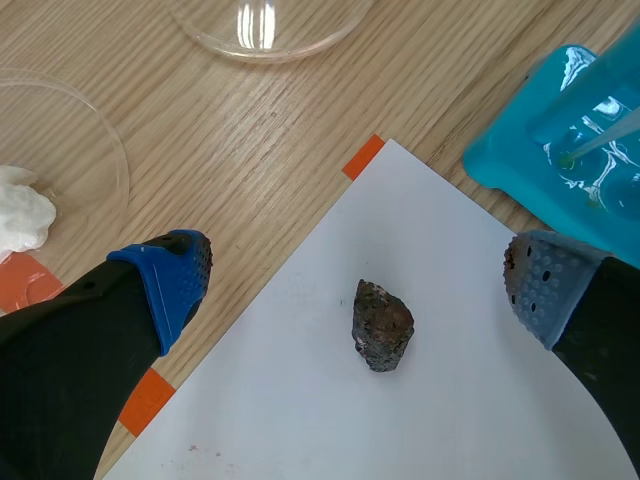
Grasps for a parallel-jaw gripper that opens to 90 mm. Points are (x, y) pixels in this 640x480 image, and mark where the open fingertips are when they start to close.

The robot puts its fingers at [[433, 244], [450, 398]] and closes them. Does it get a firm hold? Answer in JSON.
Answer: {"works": false, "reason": "misses"}

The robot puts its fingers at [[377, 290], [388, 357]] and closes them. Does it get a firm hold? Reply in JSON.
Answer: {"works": false, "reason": "too_narrow"}

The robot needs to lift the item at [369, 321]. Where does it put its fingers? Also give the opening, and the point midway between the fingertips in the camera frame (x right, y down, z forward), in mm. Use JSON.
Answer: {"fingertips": [[319, 322], [441, 326]], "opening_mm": 40, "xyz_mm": [19, 26, 131]}

